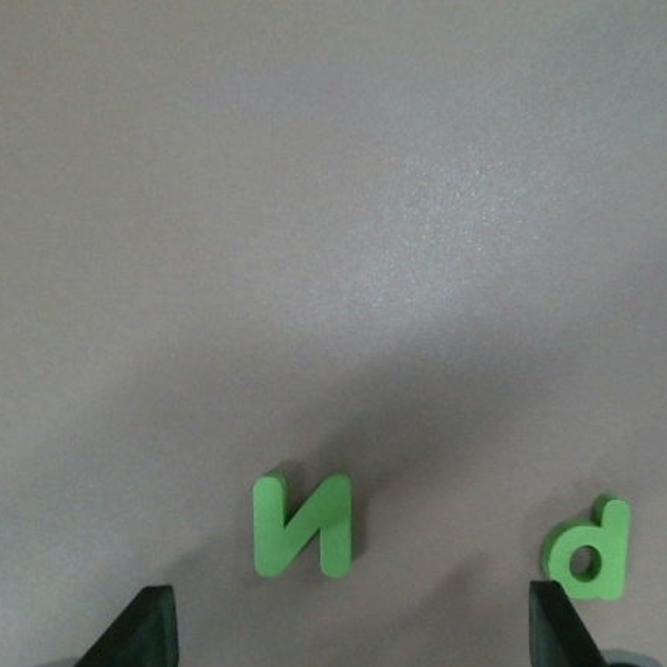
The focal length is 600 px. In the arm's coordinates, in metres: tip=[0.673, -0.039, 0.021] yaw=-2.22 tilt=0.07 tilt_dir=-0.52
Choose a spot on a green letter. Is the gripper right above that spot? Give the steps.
Green letter: at (325, 514)
Spot straight below the gripper: (359, 556)
Error right in the image ≈ -0.011 m
Error up in the image ≈ 0.016 m
Image right, in the arm's axes = (cos(yaw), sin(yaw)) = (cos(-2.22), sin(-2.22)) = (-0.605, -0.797)
Image up, in the arm's axes = (-sin(yaw), cos(yaw)) = (0.797, -0.605)
Move = error right × image right + error up × image up = -0.011 × (-0.605, -0.797) + 0.016 × (0.797, -0.605) = (0.019, -0.001) m
Target = tip + move = (0.673, -0.039) + (0.019, -0.001) = (0.692, -0.040) m
Length of the move = √(0.019² + (-0.001)²) = 0.019 m
Lined up (within 0.02 m)? 0.019 < 0.02, so yes
